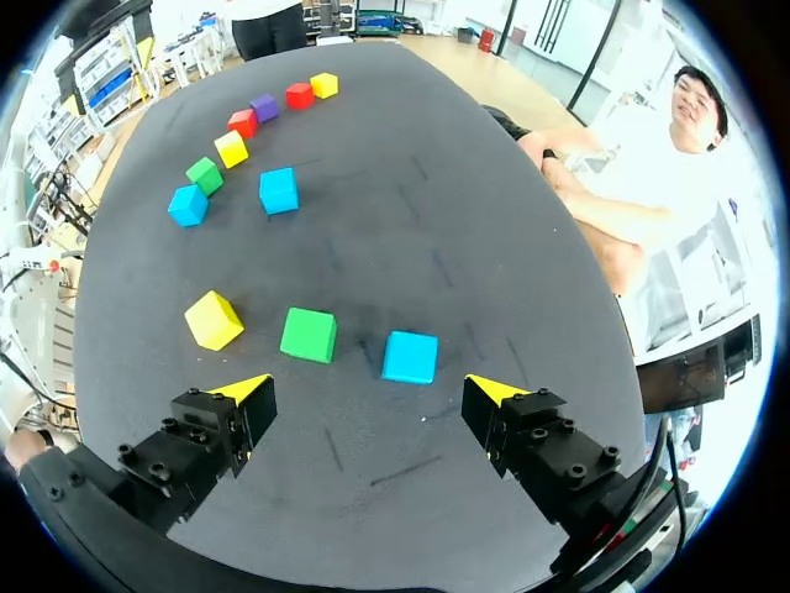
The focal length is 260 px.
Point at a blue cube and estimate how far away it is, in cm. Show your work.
Pixel: (409, 357)
Opposite edges: (385, 354), (437, 361)
Size in the image = sqrt((437 - 385)^2 + (361 - 354)^2) = 52 px
Physical size ≈ 3.3 cm
Distance from the camera = focal length * physical size / size in the image = 260 * 3.3 / 52 = 16.5 cm
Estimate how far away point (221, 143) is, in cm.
22.6
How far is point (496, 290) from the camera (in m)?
0.212
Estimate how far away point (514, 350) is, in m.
0.193
